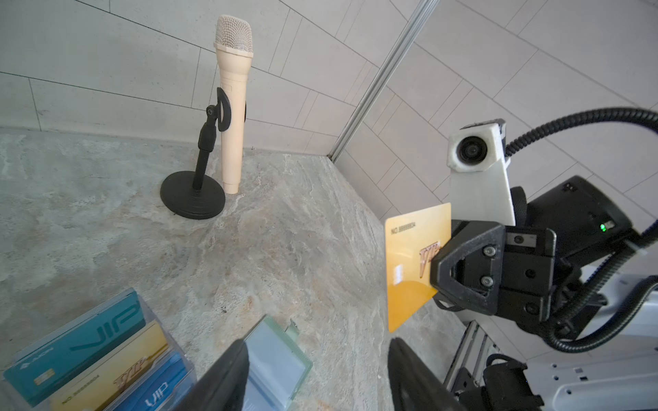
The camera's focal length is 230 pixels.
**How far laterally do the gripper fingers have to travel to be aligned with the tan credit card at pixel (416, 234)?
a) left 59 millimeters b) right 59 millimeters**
b

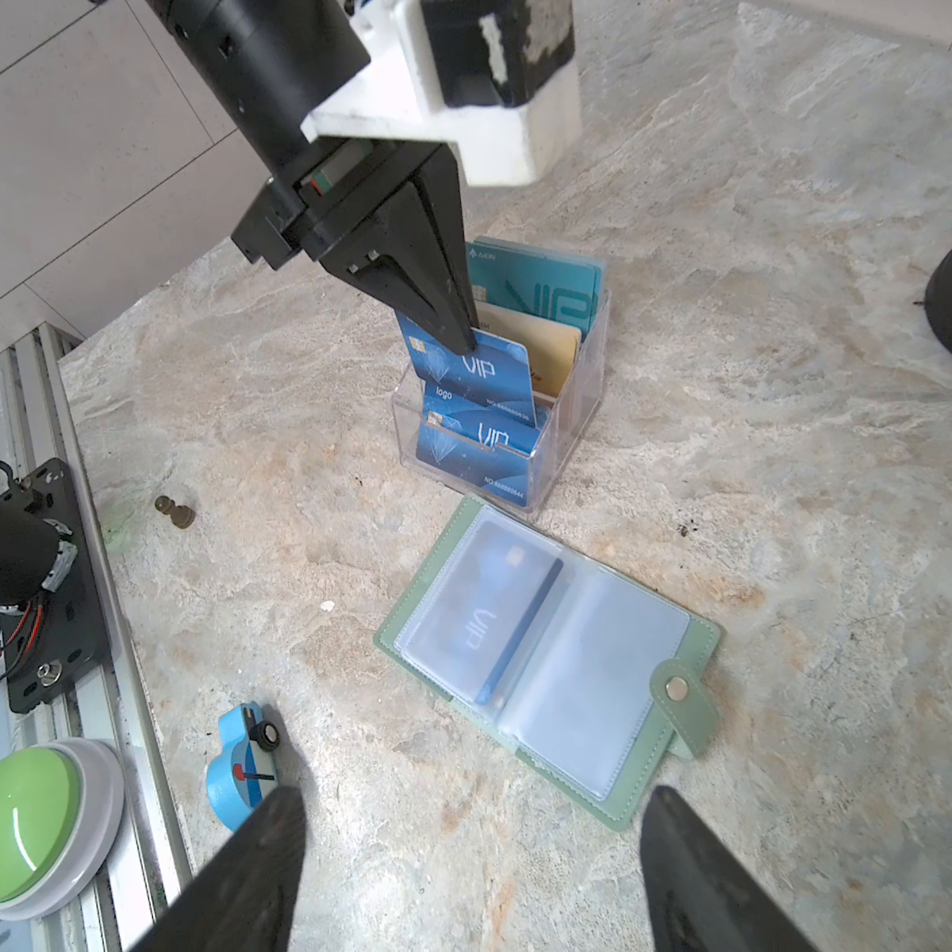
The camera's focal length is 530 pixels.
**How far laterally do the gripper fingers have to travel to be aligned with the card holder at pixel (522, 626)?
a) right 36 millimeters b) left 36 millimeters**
a

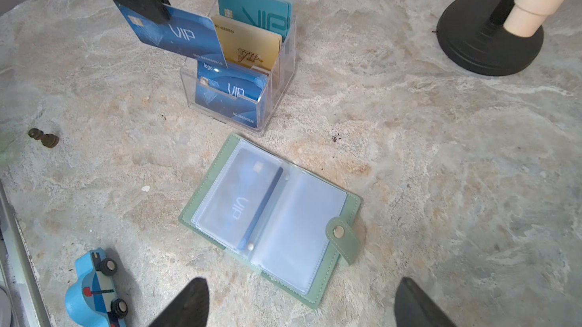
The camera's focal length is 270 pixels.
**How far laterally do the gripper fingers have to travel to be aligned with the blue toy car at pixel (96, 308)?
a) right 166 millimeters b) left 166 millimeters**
b

